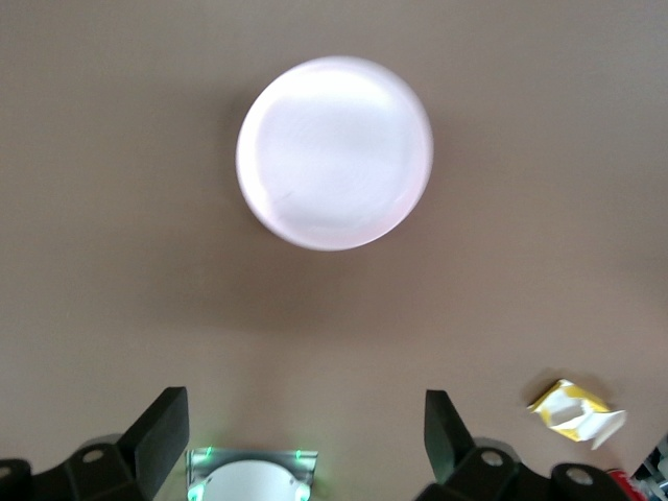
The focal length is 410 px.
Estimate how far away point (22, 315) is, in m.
0.458
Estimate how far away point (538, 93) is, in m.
0.392
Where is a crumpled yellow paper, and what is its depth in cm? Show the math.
Location: (574, 409)
Endpoints: (564, 436), (588, 392)
Size in pixels = sqrt((588 - 564)^2 + (436 - 392)^2) = 50 px
True size ≈ 7.7 cm
Depth = focal length * true size / size in pixels = 410 * 7.7 / 50 = 63.1 cm
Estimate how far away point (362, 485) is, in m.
0.655
